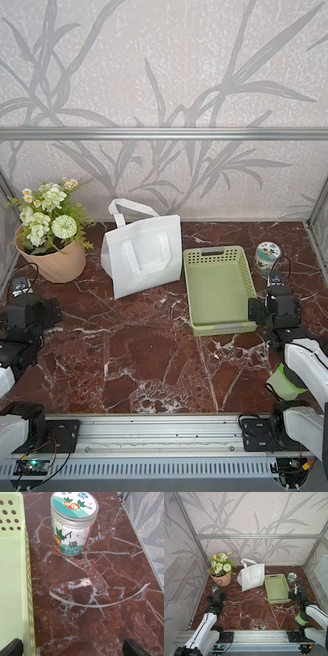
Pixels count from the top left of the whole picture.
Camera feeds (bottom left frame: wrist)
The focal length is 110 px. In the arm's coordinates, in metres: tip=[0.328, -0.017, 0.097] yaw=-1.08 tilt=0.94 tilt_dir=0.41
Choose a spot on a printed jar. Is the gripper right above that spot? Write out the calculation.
Printed jar: pixel (73, 525)
Going straight down, the gripper lands at: (67, 641)
Gap right in the picture: about -0.001 m
Gap up in the picture: about 0.160 m
Picture right, in the arm's axes = (cos(yaw), sin(yaw)) = (cos(-1.08), sin(-1.08)) = (0.471, -0.882)
Picture up, in the arm's axes = (-sin(yaw), cos(yaw)) = (0.882, 0.471)
Move = gap right * picture right + gap up * picture up = -0.001 * (0.471, -0.882) + 0.160 * (0.882, 0.471) = (0.141, 0.076) m
Target = tip + move = (0.328, -0.017) + (0.141, 0.076) = (0.469, 0.059) m
Length of the move = sqrt(0.141^2 + 0.076^2) = 0.160 m
Lined up (within 0.02 m)? 0.160 >= 0.02, so no
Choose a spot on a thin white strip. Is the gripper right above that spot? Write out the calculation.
Thin white strip: pixel (98, 606)
Going straight down, the gripper lands at: (67, 641)
Gap right in the picture: about 0.059 m
Gap up in the picture: about 0.057 m
Picture right, in the arm's axes = (cos(yaw), sin(yaw)) = (cos(-1.08), sin(-1.08)) = (0.471, -0.882)
Picture up, in the arm's axes = (-sin(yaw), cos(yaw)) = (0.882, 0.471)
Move = gap right * picture right + gap up * picture up = 0.059 * (0.471, -0.882) + 0.057 * (0.882, 0.471) = (0.078, -0.025) m
Target = tip + move = (0.328, -0.017) + (0.078, -0.025) = (0.406, -0.042) m
Length of the move = sqrt(0.078^2 + (-0.025)^2) = 0.082 m
Lined up (within 0.02 m)? 0.082 >= 0.02, so no
